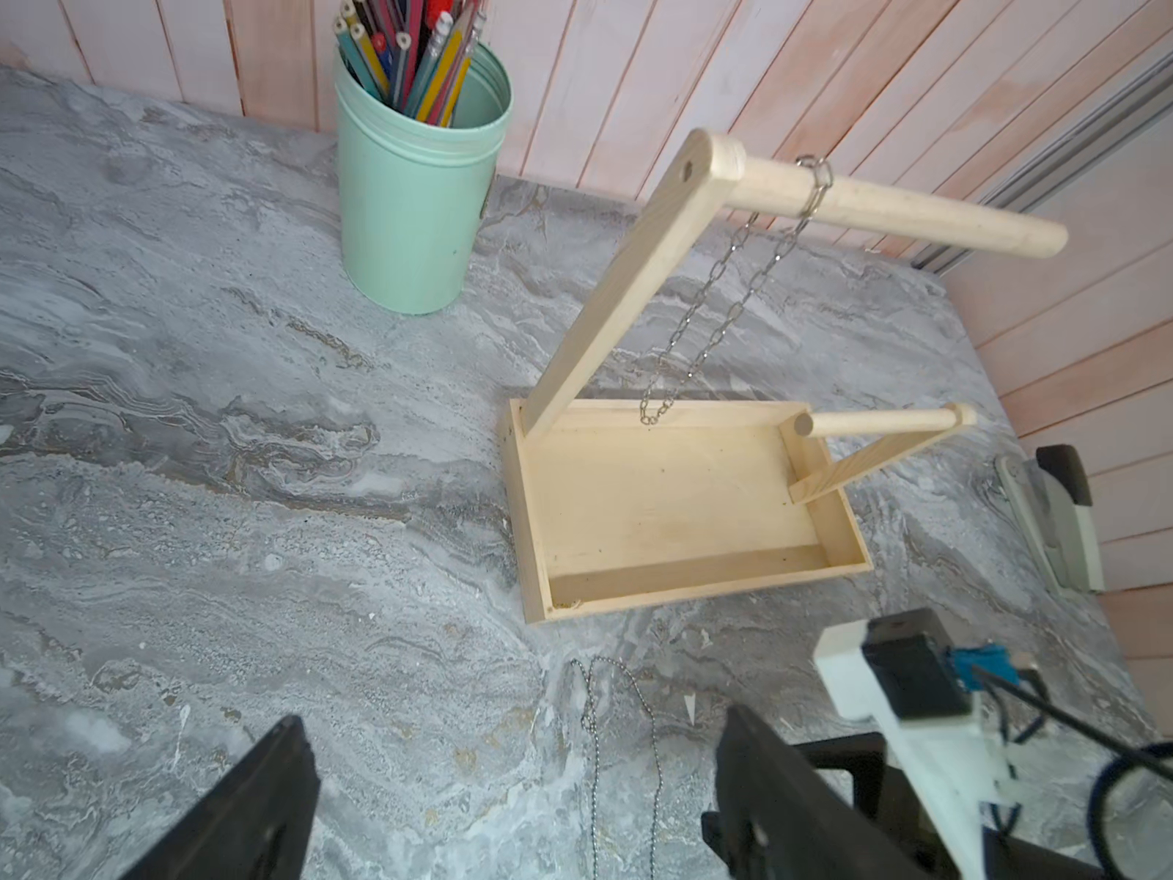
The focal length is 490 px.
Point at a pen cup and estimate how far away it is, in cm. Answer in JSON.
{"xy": [416, 172], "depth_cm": 30.0}
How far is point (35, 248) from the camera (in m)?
0.343
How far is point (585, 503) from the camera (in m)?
0.388
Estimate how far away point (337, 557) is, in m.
0.324
